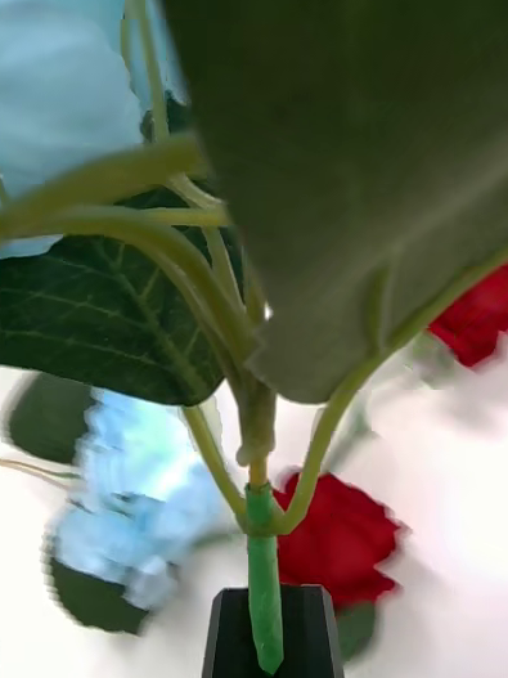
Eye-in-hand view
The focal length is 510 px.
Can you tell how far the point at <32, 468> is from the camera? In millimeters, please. Around 451 millimeters.
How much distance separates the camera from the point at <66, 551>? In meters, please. 0.290 meters or so.
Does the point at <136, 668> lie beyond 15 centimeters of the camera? yes
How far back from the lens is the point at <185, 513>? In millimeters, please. It's roughly 330 millimeters from the lens.
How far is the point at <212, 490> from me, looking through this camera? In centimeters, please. I'd say 35.2 centimeters.
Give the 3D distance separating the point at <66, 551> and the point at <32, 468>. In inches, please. 7.3 inches
